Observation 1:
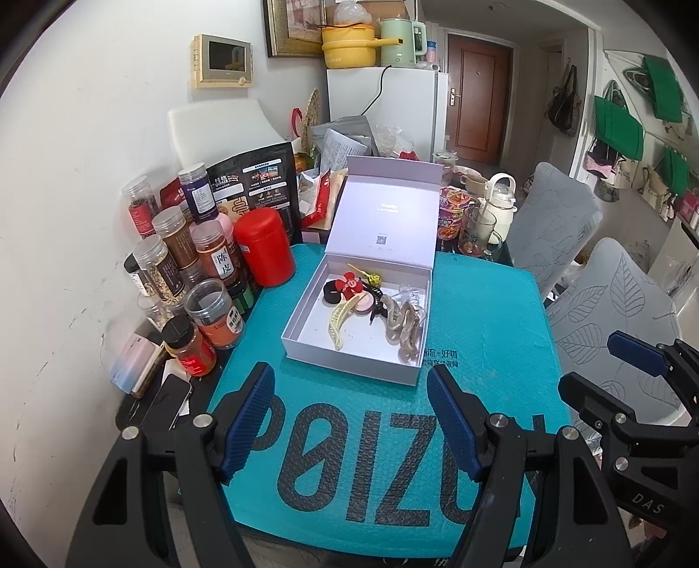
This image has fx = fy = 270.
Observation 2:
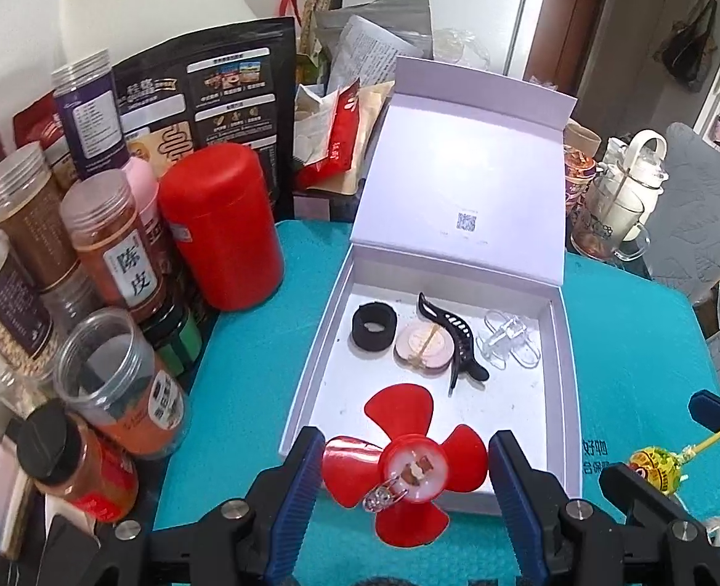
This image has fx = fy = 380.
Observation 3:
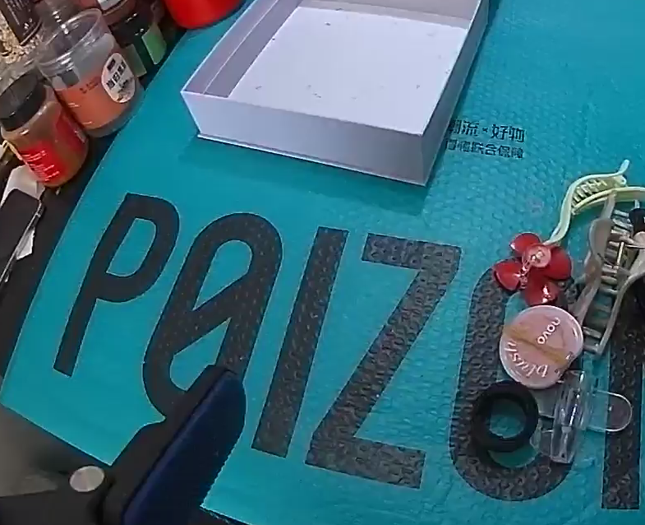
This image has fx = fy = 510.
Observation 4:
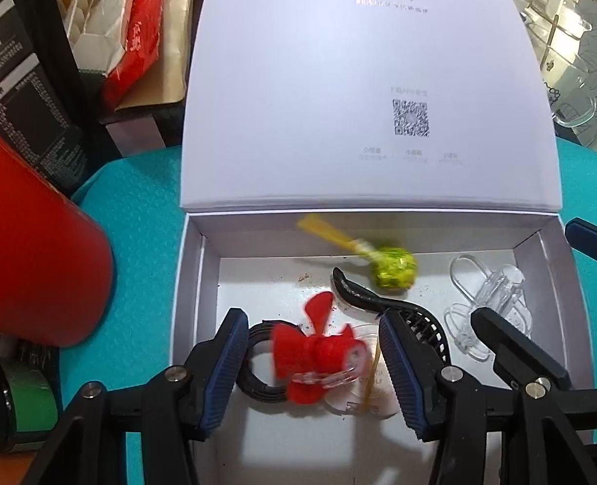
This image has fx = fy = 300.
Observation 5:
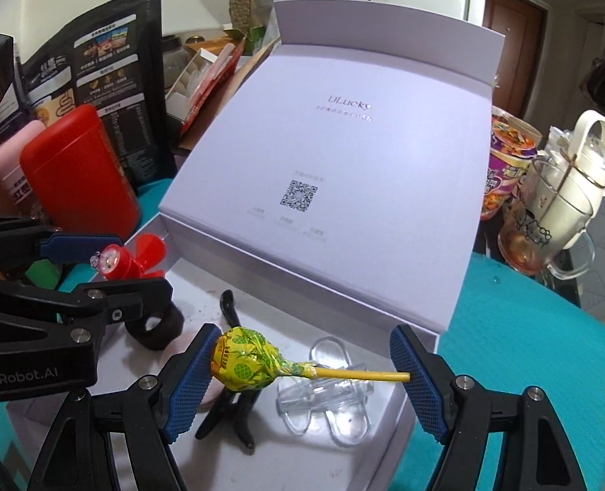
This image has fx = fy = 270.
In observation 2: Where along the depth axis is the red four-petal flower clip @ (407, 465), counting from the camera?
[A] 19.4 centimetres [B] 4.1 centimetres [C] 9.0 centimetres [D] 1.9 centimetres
[C]
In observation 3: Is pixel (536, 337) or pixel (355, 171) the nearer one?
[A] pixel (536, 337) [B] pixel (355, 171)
[A]
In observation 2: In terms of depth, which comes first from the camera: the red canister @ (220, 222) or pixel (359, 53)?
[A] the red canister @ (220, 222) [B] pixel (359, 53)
[A]
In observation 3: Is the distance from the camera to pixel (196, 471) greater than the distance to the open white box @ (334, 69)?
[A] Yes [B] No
[B]
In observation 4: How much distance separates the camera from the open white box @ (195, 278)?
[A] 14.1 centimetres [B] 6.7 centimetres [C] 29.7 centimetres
[A]
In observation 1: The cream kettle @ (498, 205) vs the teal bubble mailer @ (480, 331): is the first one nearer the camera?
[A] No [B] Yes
[A]
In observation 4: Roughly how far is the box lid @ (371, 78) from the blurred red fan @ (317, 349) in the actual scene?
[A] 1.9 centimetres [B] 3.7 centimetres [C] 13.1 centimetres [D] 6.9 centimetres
[C]
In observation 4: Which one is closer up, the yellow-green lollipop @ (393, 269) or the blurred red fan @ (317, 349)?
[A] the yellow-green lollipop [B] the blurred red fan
[B]
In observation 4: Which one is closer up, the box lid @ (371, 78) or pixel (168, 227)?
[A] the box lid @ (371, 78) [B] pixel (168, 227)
[A]
